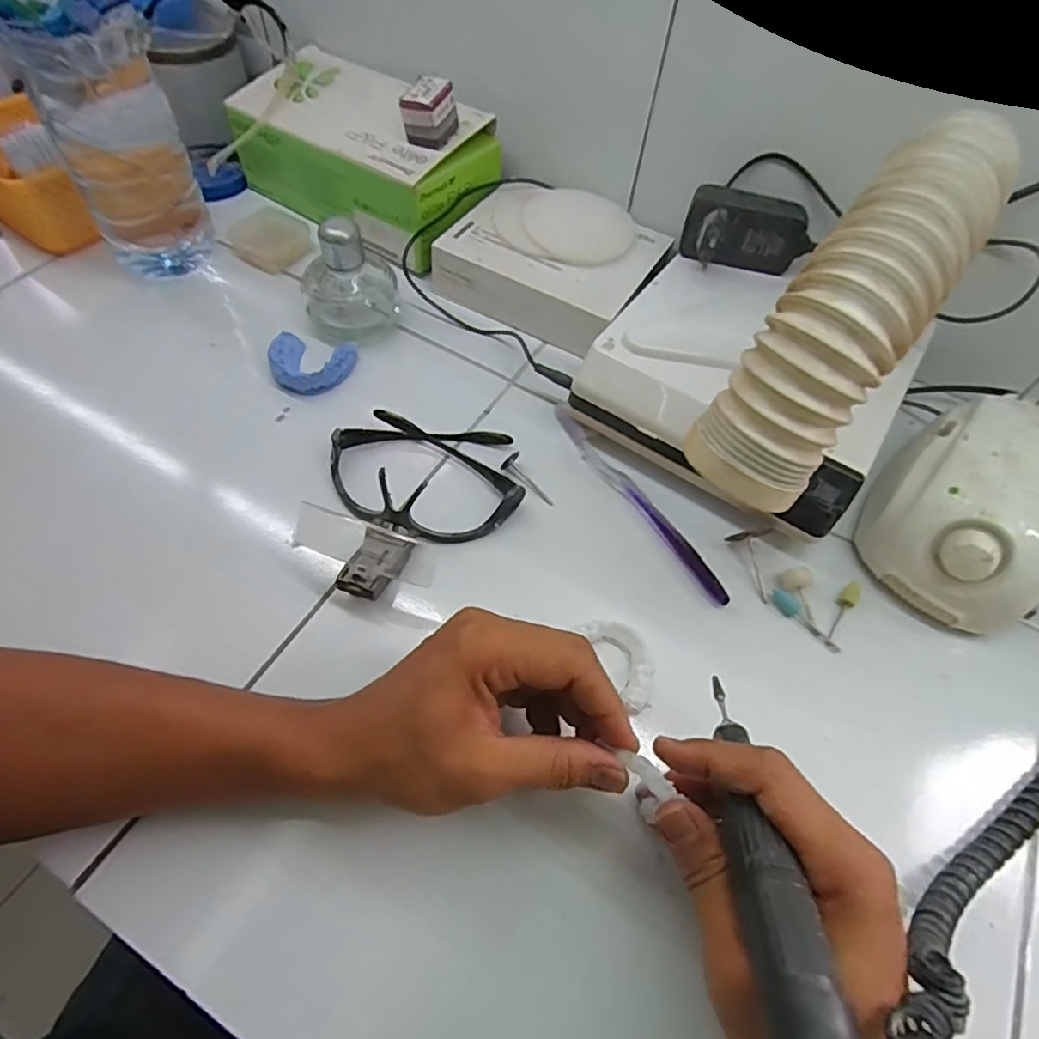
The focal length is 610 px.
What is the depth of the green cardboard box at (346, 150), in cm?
55.3
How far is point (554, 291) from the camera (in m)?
0.49
